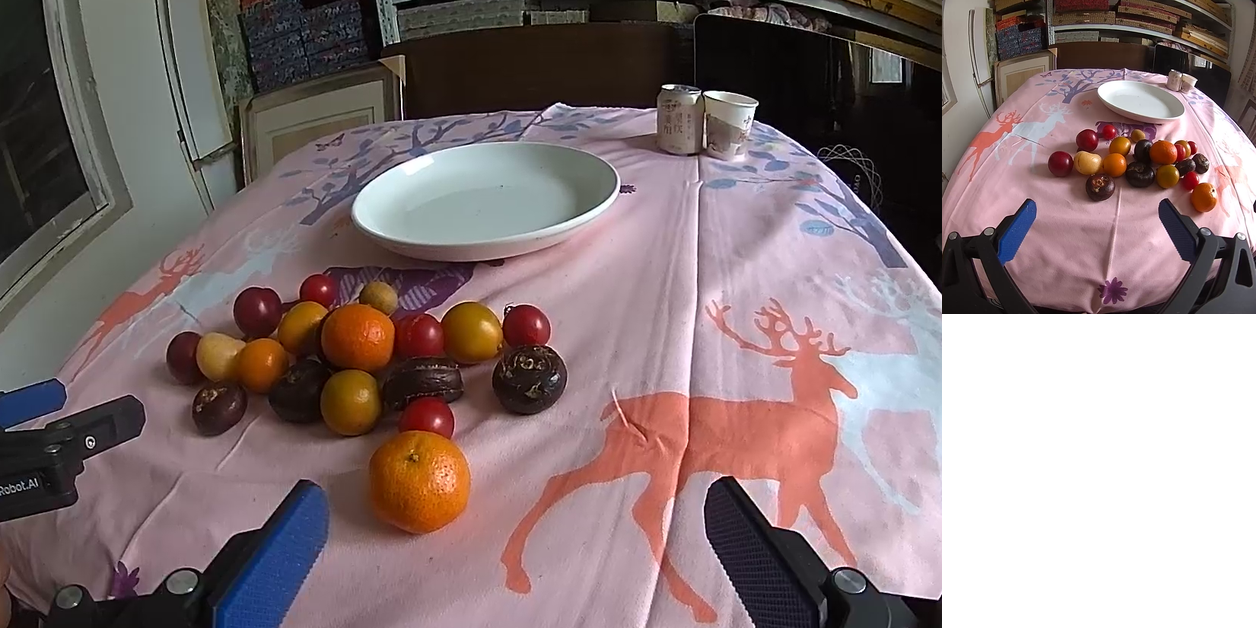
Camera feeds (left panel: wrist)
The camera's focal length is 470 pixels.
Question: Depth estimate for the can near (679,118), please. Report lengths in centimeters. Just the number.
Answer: 52.2

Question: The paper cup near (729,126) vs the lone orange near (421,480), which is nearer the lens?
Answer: lone orange

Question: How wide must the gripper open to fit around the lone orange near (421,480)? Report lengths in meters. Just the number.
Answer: 0.044

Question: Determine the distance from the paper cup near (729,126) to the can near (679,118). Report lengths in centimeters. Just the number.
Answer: 6.5

